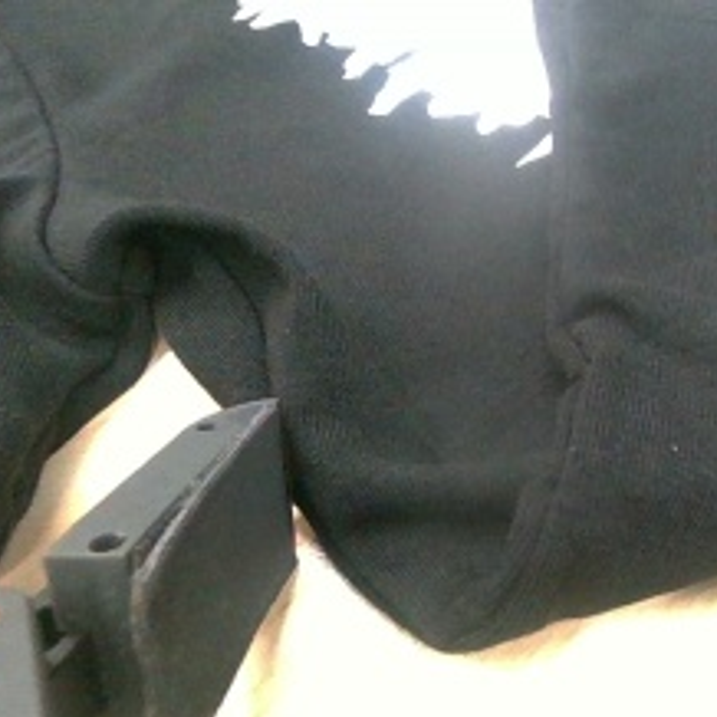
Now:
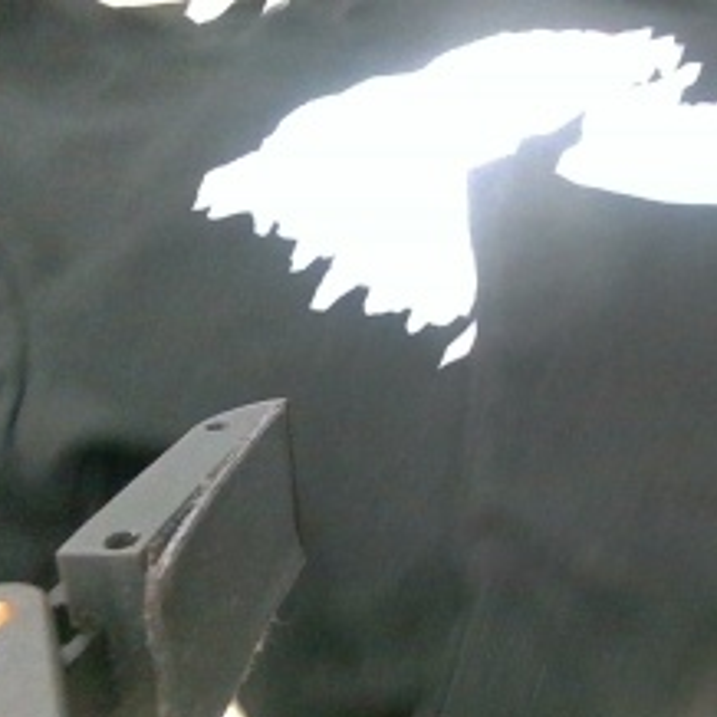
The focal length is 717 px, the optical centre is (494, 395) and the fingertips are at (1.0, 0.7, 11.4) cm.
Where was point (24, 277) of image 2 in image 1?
[54, 93]
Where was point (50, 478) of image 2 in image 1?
[90, 275]
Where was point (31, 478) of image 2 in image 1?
[68, 276]
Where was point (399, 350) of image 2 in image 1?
[470, 151]
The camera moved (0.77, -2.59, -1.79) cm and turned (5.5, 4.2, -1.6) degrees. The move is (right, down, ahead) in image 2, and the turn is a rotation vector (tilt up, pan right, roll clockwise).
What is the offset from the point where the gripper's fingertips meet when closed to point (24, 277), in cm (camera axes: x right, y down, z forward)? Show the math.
Match in image 1: (54, 93)
Lens distortion: small
Without the rotation = (54, 93) rotated by (-5.5, -4.2, 1.6) degrees = (4, 146)
Parallax in y = 146 - 277 = -131 px
Pixels from centre = 146 - 395 = -249 px
Depth = (focal length * move down - pixels from centre * move ahead) / parallax = (717 * (-2.59) - (-249) * (-1.79)) / (-131) = (-1857.03 - 445.71) / (-131) = -2302.74 / (-131) = 17.6 cm
Right of the camera ≈ -11.7 cm
Down from the camera ≈ -2.9 cm
From the fingertips = (right, down, depth) - fingertips = (-11.7, -2.9, 17.6) - (1.0, 0.7, 11.4) = (-12.7, -3.6, 6.2) cm
If I closed now, would that point be between the fingertips? no
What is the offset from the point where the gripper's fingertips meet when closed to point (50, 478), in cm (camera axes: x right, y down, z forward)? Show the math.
Match in image 1: (90, 275)
Lens distortion: small
Without the rotation = (90, 275) rotated by (-5.5, -4.2, 1.6) degrees = (26, 329)
Parallax in y = 329 - 478 = -149 px
Pixels from centre = 329 - 395 = -66 px
Depth = (focal length * move down - pixels from centre * move ahead) / parallax = (717 * (-2.59) - (-66) * (-1.79)) / (-149) = (-1857.03 - 118.14) / (-149) = -1975.17 / (-149) = 13.3 cm
Right of the camera = (x - centre x) * depth / focal length = (50 - 494) * 13.3 / 717 = -8.2 cm
Down from the camera = (y - centre y) * depth / focal length = (478 - 395) * 13.3 / 717 = 1.5 cm
From the fingertips = (right, down, depth) - fingertips = (-8.2, 1.5, 13.3) - (1.0, 0.7, 11.4) = (-9.2, 0.8, 1.9) cm
If I closed now, would that point be between the fingertips? no
